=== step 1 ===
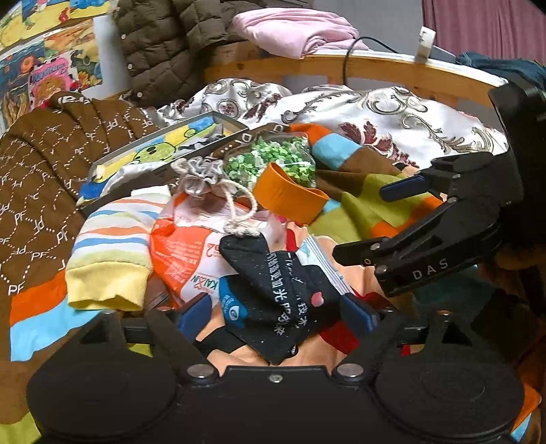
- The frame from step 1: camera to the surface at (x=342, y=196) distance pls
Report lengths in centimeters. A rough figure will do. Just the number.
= 34
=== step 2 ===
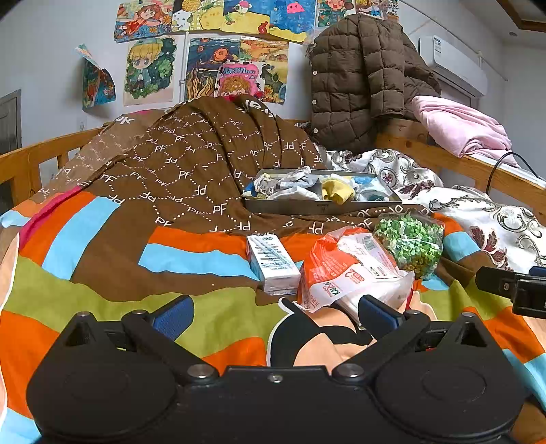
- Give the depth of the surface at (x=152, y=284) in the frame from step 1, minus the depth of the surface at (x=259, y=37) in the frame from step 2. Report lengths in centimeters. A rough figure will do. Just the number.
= -79
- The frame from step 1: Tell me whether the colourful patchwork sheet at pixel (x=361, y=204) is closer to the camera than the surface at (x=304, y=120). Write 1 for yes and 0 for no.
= 1
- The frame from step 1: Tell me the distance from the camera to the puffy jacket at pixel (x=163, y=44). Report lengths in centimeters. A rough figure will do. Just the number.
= 66
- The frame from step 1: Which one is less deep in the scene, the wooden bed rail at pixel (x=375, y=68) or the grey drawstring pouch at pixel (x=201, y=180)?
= grey drawstring pouch
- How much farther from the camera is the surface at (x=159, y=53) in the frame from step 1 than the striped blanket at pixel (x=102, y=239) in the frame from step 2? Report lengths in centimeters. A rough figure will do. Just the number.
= 38
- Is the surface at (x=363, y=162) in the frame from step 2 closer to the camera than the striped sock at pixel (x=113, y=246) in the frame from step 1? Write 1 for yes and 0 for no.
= 0
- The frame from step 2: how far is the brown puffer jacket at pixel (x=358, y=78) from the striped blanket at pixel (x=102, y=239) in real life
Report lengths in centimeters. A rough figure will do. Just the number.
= 102
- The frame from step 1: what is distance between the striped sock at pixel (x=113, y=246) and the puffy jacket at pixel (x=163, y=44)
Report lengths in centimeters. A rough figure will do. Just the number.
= 86
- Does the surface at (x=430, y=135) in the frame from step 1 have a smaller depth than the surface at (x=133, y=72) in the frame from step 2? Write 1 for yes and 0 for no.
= 1
